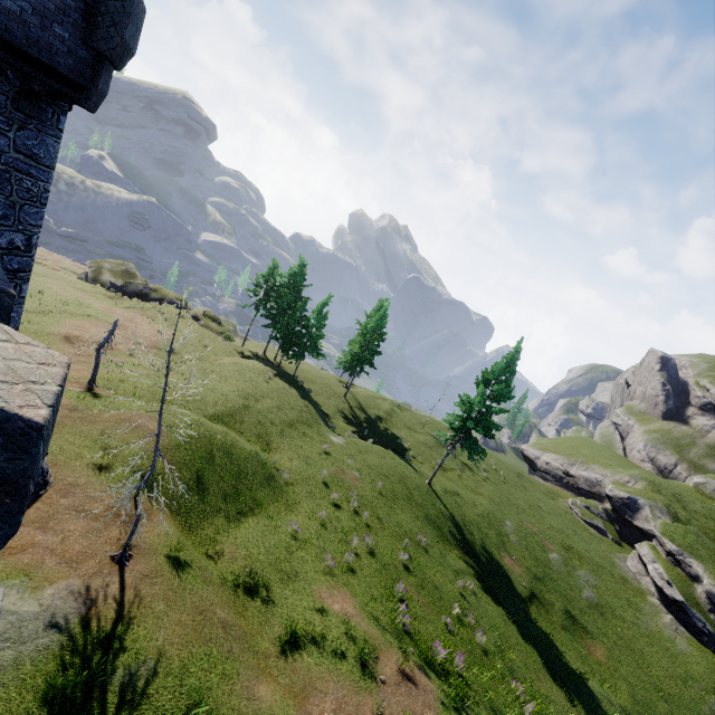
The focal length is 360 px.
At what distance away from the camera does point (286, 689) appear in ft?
37.8

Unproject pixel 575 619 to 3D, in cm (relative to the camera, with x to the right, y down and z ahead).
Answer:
(1733, 2078, 2836)

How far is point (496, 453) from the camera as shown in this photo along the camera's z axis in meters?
79.9

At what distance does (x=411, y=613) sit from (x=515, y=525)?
22412mm

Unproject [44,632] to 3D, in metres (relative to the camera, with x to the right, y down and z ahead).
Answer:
(-7.98, 7.02, 9.11)

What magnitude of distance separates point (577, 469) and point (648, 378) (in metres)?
30.7

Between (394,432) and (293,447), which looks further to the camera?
(394,432)

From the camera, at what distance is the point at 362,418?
44250mm

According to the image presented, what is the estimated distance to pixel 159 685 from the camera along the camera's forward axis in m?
9.43

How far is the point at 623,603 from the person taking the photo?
31.7 metres

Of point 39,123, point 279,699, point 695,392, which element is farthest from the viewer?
point 695,392

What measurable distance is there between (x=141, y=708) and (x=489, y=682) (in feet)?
51.4

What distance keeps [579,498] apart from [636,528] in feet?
20.6

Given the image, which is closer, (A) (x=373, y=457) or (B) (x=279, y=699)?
(B) (x=279, y=699)

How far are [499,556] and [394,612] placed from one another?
17899mm

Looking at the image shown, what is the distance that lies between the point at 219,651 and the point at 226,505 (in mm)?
7354

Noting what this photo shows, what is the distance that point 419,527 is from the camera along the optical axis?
85.0 ft

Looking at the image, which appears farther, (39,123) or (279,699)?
(279,699)

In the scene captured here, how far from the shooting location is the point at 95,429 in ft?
54.6

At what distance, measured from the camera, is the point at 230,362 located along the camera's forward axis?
3584 centimetres

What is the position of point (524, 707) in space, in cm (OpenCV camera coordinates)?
(785, 1646, 1680)

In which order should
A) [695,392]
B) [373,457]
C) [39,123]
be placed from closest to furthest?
1. [39,123]
2. [373,457]
3. [695,392]

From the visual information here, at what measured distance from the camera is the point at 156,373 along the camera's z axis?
2778 centimetres
